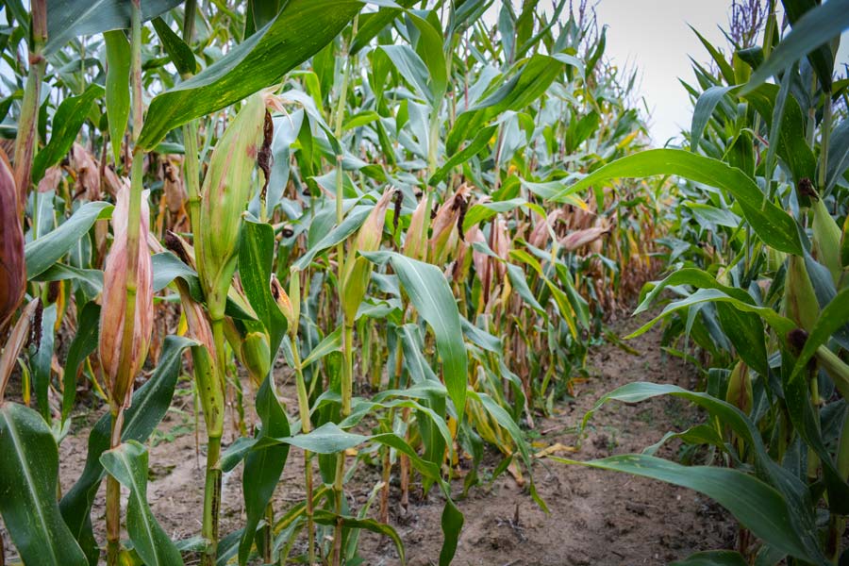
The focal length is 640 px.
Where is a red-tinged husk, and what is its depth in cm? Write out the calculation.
Pixel: (120, 301)
Edges: (120, 401), (129, 188)
Size in the image = √((129 − 120)² + (401 − 188)²) = 213 px
True size ≈ 23.7 cm
Depth = focal length × true size / size in the image = 640 × 23.7 / 213 = 71.2 cm
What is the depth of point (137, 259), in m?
0.718
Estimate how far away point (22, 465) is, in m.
0.713
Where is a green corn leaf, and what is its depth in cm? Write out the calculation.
Pixel: (710, 175)
Edges: (616, 160), (797, 226)
Size in the image = √((797 − 616)² + (226 − 160)²) = 193 px
True size ≈ 24.3 cm
Depth = focal length × true size / size in the image = 640 × 24.3 / 193 = 80.6 cm
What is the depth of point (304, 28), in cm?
71.1
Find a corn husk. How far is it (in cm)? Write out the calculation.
Pixel: (227, 200)
Edges: (212, 319), (248, 98)
Size in the image = √((248 − 212)² + (319 − 98)²) = 224 px
True size ≈ 28.3 cm
Depth = focal length × true size / size in the image = 640 × 28.3 / 224 = 80.9 cm
